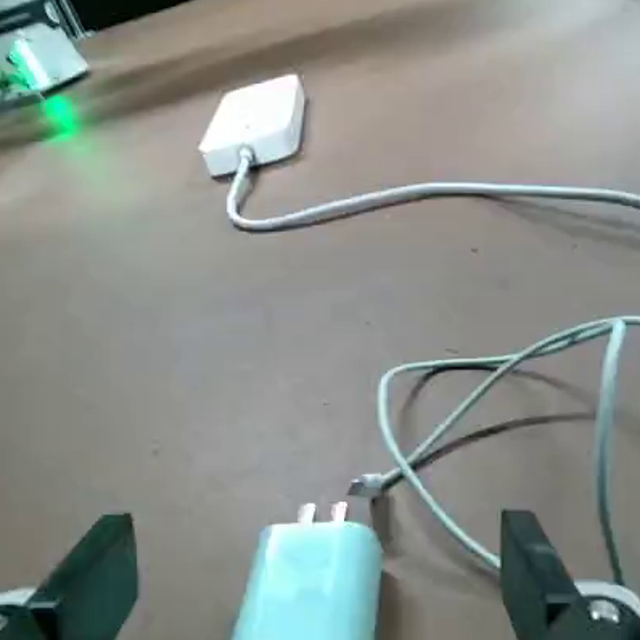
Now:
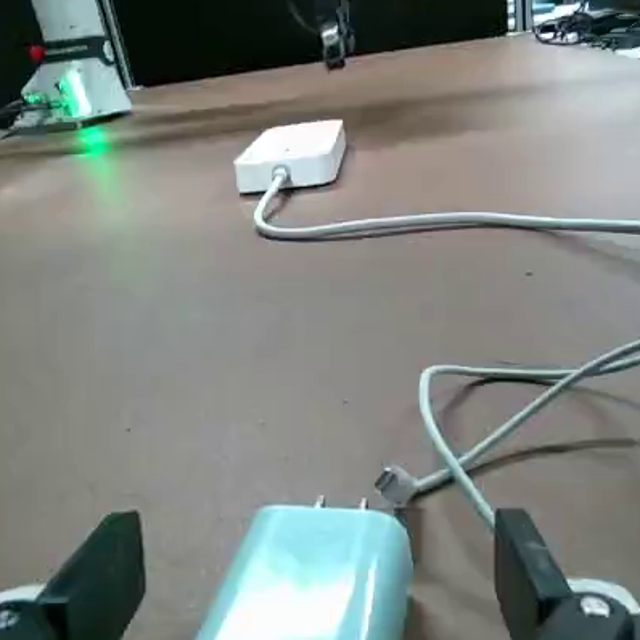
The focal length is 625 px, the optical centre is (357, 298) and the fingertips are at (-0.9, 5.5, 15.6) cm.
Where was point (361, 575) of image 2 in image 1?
[346, 577]
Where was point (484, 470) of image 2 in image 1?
[434, 458]
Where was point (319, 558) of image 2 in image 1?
[314, 566]
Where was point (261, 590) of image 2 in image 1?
[274, 594]
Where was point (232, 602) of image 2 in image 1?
[255, 604]
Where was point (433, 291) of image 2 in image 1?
[392, 279]
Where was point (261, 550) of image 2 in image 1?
[269, 562]
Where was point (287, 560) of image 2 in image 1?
[289, 569]
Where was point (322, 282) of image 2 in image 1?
[296, 278]
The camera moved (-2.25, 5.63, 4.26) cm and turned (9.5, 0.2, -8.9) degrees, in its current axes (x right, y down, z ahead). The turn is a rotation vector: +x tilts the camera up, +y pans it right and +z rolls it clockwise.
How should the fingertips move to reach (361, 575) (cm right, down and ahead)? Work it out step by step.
Same point in image 1: (346, 577)
Lens distortion: small
Corrected for the turn = (346, 577) rotated by (-9.5, -0.2, 8.9) degrees = (287, 706)
Shift in y = 706 - 575 = 131 px
Pixels from centre = 706 - 298 = 408 px
Depth = (focal length * move down - pixels from centre * move ahead) / shift = (625 * 5.63 - 408 * 4.26) / 131 = (3518.75 - 1738.08) / 131 = 1780.67 / 131 = 13.6 cm
Right of the camera = (x - centre x) * depth / focal length = (361 - 357) * 13.6 / 625 = 0.1 cm
Down from the camera = (y - centre y) * depth / focal length = (575 - 298) * 13.6 / 625 = 6.0 cm
Offset = (right, down, depth) - fingertips = (0.1, 6.0, 13.6) - (-0.9, 5.5, 15.6) = (1.0, 0.5, -2.0) cm
Between the fingers? yes
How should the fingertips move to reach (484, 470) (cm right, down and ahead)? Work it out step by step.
Same point in image 1: (434, 458)
Lens distortion: small
Corrected for the turn = (434, 458) rotated by (-9.5, -0.2, 8.9) degrees = (401, 585)
Shift in y = 585 - 470 = 115 px
Pixels from centre = 585 - 298 = 287 px
Depth = (focal length * move down - pixels from centre * move ahead) / shift = (625 * 5.63 - 287 * 4.26) / 115 = (3518.75 - 1222.62) / 115 = 2296.13 / 115 = 20.0 cm
Right of the camera = (x - centre x) * depth / focal length = (484 - 357) * 20.0 / 625 = 4.1 cm
Down from the camera = (y - centre y) * depth / focal length = (470 - 298) * 20.0 / 625 = 5.5 cm
Offset = (right, down, depth) - fingertips = (4.1, 5.5, 20.0) - (-0.9, 5.5, 15.6) = (5.0, 0.0, 4.4) cm
Between the fingers? no
